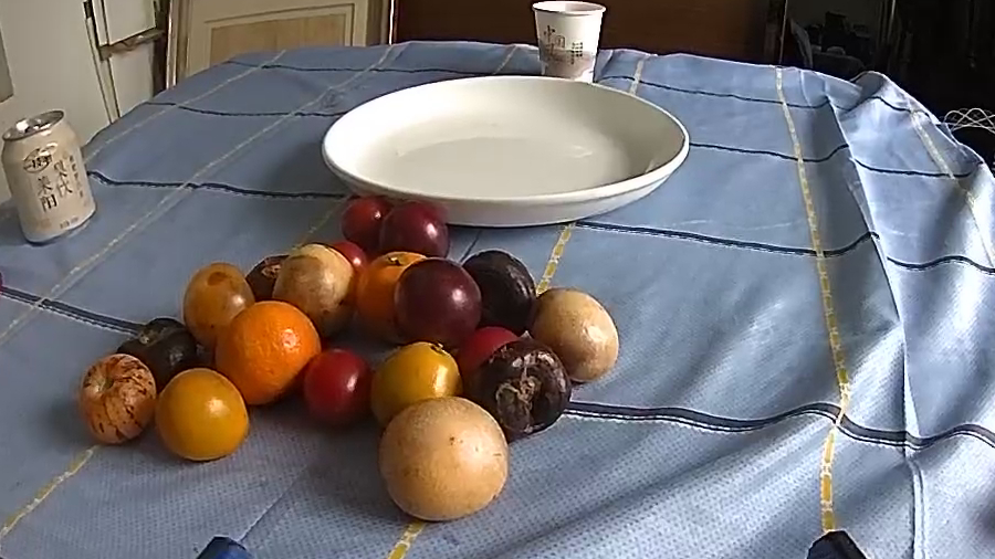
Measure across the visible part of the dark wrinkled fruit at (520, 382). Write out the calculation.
Real span: about 3.6 cm
Opposite edges: (494, 353), (554, 421)
Span in pixels = sqrt((554 - 494)^2 + (421 - 353)^2) = 91 px
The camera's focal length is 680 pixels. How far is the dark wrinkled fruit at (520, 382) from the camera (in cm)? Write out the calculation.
Distance = focal length * real span / span in pixels = 680 * 3.6 / 91 = 26.9 cm
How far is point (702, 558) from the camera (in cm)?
22.3
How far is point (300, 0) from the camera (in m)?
1.397
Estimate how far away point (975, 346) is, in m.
0.320
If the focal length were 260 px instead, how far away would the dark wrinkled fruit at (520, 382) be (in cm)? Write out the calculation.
Distance = focal length * real span / span in pixels = 260 * 3.6 / 91 = 10.3 cm
